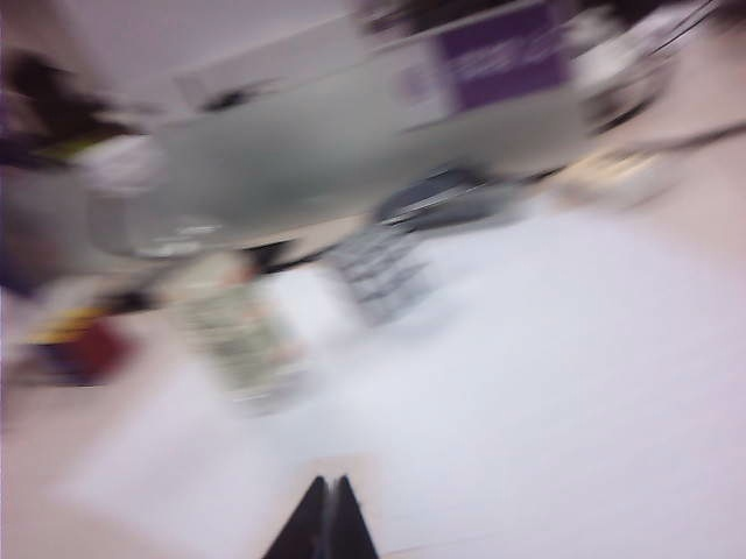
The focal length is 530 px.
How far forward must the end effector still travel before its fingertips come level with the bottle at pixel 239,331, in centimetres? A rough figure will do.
about 22 cm
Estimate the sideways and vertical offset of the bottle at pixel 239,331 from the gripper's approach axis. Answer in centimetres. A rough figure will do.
left by 9 cm; down by 13 cm
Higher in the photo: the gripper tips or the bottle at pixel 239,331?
the bottle at pixel 239,331
